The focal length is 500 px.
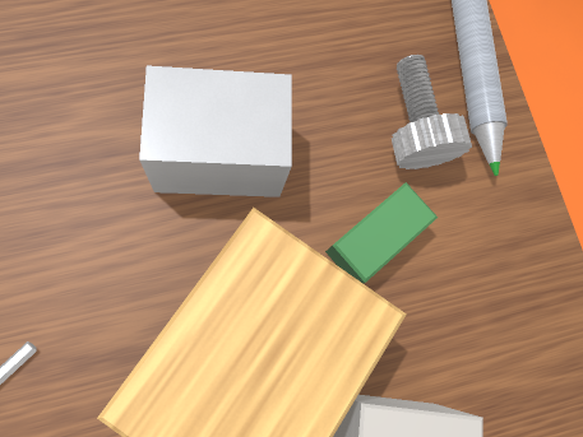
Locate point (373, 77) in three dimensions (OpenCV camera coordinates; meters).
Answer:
(0.036, -0.062, 0.220)

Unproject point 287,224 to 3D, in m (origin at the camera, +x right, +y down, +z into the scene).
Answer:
(-0.002, 0.003, 0.198)

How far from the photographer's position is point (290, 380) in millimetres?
146

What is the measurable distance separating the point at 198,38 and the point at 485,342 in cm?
17.2

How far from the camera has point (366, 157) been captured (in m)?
0.210

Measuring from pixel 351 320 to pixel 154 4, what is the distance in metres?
0.158

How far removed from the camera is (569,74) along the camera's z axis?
0.769 feet

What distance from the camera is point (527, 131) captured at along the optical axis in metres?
0.223

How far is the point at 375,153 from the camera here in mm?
211

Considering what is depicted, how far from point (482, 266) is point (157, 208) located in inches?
5.24

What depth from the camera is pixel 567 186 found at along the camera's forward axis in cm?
22.0

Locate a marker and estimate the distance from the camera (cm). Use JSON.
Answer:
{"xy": [475, 38], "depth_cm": 21.6}

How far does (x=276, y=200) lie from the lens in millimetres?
200

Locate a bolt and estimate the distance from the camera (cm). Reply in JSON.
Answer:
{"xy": [428, 133], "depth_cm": 18.6}

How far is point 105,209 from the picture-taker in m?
0.190

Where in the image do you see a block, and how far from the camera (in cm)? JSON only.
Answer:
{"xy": [254, 372], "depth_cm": 14.5}
